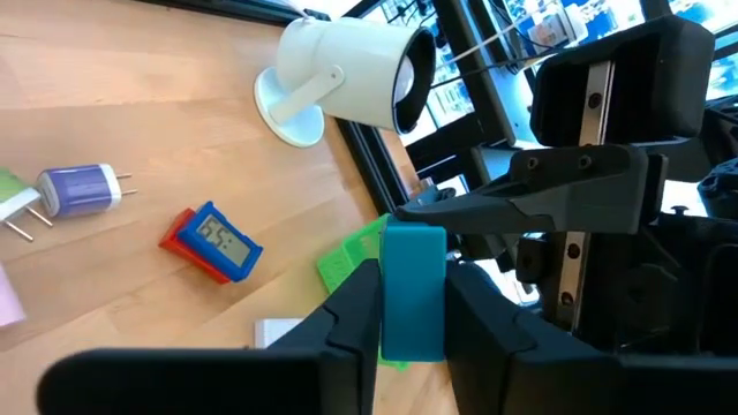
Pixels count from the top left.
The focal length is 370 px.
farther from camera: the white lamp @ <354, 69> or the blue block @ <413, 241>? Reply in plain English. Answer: Of the white lamp @ <354, 69> and the blue block @ <413, 241>, the one with the larger depth is the white lamp.
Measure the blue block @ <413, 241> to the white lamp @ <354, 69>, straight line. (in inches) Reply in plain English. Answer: The real-world distance between the blue block @ <413, 241> and the white lamp @ <354, 69> is approximately 11.9 in.
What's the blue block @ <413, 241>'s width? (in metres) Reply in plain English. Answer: Width-wise, the blue block @ <413, 241> comes in at 0.015 m.
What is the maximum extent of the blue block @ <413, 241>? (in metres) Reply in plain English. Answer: Along its longest axis, the blue block @ <413, 241> measures 0.034 m.
